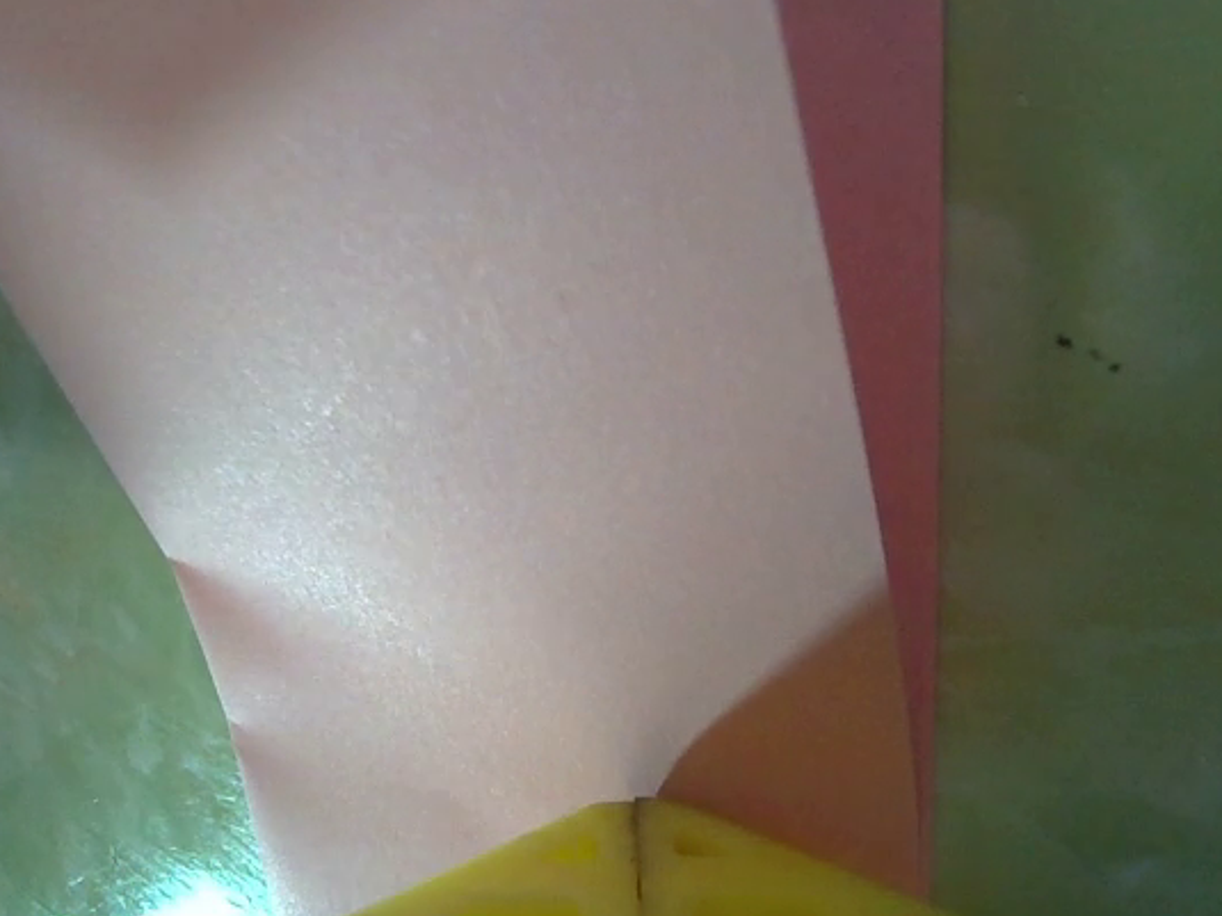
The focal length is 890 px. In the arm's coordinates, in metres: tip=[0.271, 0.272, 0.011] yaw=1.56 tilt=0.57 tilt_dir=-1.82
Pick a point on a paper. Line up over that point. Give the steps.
Paper: at (478, 403)
Where the gripper would land: (645, 834)
Gap right in the image: about -0.017 m
Gap up in the image: about 0.045 m
Image right, in the arm's axes = (cos(yaw), sin(yaw)) = (cos(1.56), sin(1.56)) = (0.011, 1.000)
Image up, in the arm's axes = (-sin(yaw), cos(yaw)) = (-1.000, 0.011)
Move = gap right * image right + gap up * image up = -0.017 * (0.011, 1.000) + 0.045 * (-1.000, 0.011) = (-0.045, -0.017) m
Goal = tip + move = (0.271, 0.272) + (-0.045, -0.017) = (0.226, 0.255) m
Length of the move = sqrt((-0.045)^2 + (-0.017)^2) = 0.048 m
Lined up before moving (within 0.02 m)? 0.048 >= 0.02, so no
